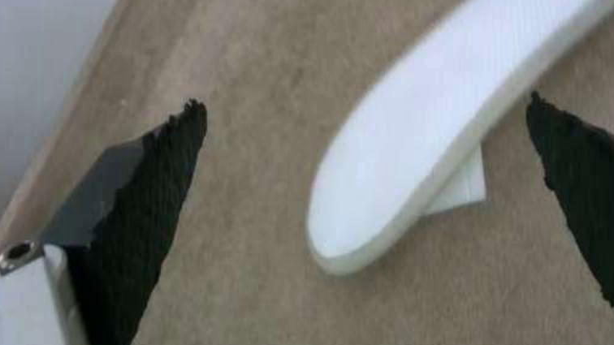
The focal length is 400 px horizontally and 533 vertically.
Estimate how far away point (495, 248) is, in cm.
25.9
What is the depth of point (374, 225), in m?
0.254
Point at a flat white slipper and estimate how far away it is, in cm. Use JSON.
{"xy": [467, 92], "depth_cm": 25.2}
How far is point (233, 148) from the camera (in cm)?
39.0
